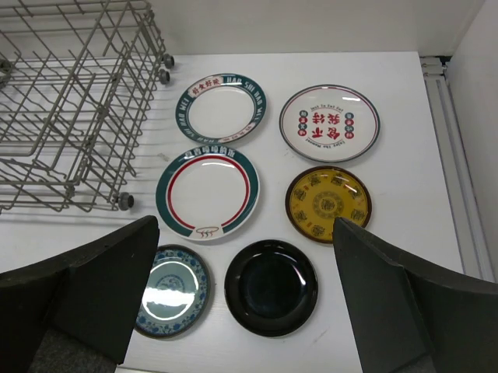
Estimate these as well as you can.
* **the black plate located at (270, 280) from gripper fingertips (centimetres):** 38.3
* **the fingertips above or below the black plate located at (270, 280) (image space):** above
